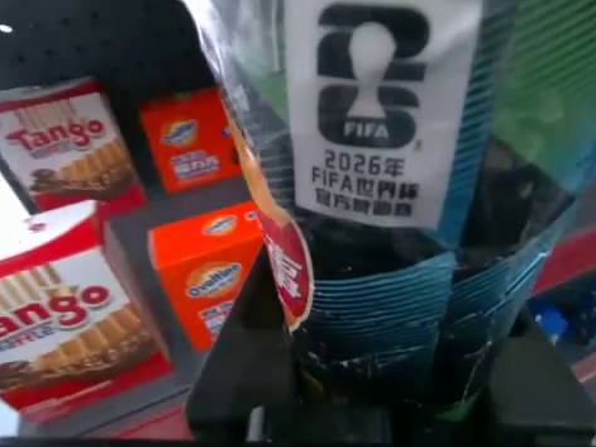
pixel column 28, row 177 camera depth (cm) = 41.6
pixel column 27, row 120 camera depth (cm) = 39.0
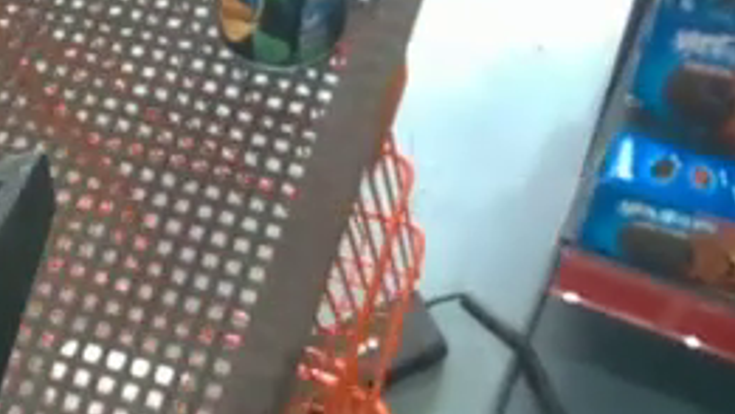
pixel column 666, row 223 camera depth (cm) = 63.0
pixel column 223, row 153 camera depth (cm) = 41.4
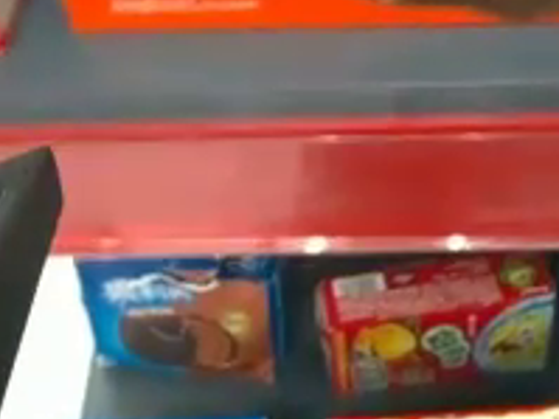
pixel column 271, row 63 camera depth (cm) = 26.1
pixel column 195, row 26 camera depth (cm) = 26.9
